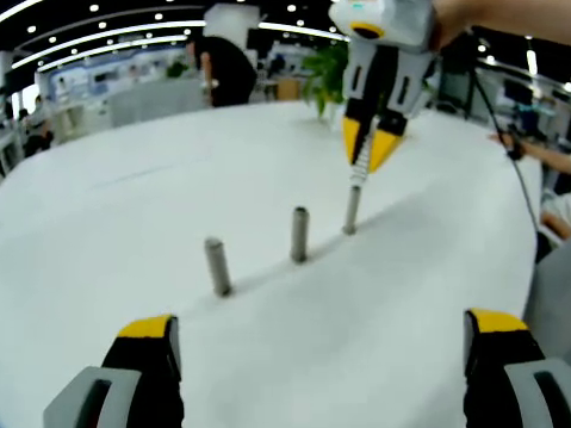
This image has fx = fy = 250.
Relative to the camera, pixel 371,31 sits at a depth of 138 millimeters.
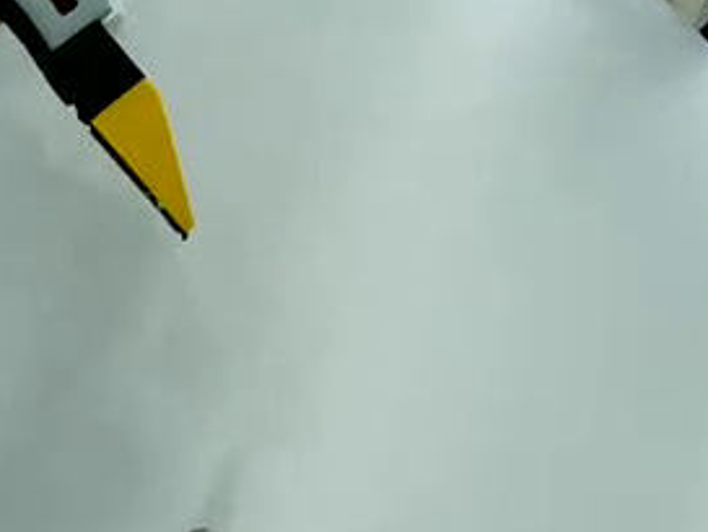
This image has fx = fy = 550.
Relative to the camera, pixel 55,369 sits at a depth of 184 millimeters.
